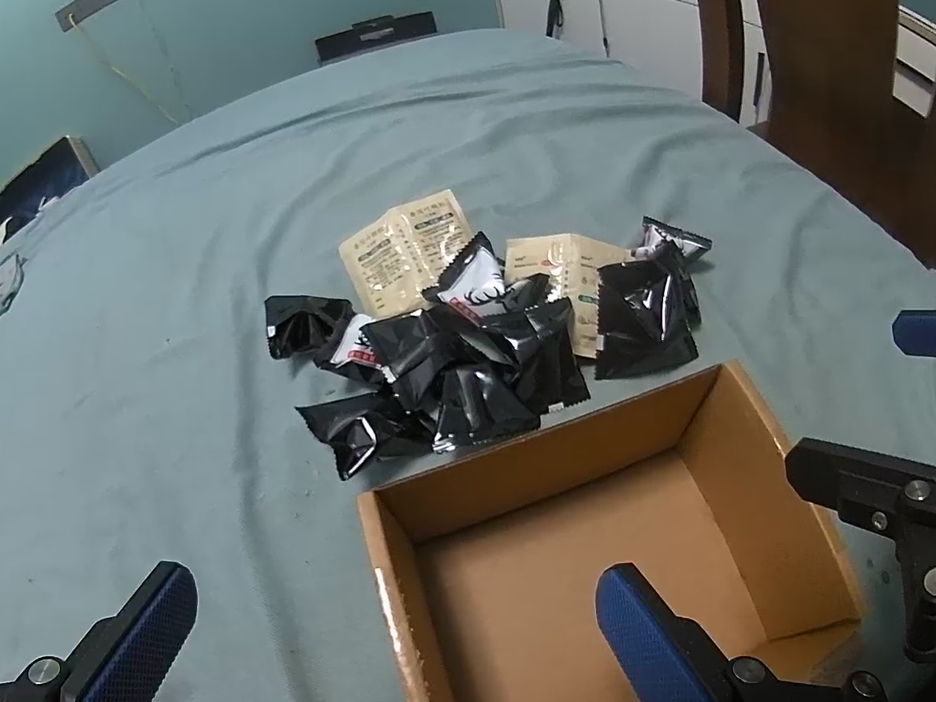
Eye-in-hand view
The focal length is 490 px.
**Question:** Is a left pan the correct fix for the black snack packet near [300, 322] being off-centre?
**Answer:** yes

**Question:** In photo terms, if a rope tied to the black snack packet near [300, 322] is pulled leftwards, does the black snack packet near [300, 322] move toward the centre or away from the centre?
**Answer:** away from the centre

